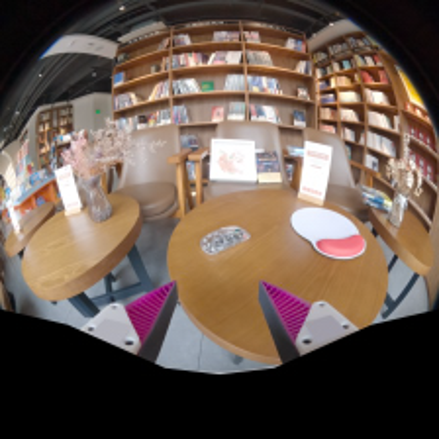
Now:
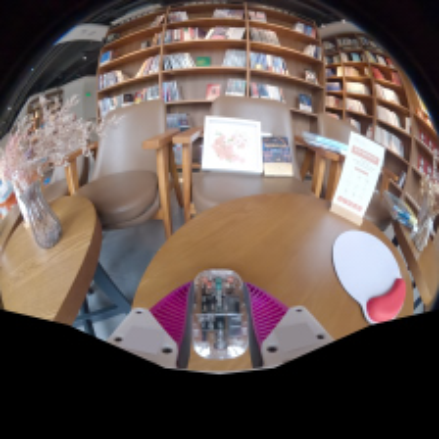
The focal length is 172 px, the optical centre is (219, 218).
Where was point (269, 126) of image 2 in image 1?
[262, 143]
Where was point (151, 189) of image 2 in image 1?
[172, 194]
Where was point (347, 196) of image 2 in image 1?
[310, 186]
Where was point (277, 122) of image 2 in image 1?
[268, 140]
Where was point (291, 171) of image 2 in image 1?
[279, 178]
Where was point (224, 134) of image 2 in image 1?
[226, 152]
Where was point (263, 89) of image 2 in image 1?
[261, 109]
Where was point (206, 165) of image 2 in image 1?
[213, 176]
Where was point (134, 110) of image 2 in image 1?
[153, 132]
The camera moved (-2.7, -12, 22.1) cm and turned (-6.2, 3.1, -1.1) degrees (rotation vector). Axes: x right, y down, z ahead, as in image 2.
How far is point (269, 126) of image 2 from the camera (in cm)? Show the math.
Match in image 1: (262, 143)
Lens distortion: too large to triangulate
Depth ≈ 81.8 cm
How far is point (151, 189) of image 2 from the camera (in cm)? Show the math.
Match in image 1: (172, 194)
Lens distortion: too large to triangulate
Depth ≈ 68.9 cm
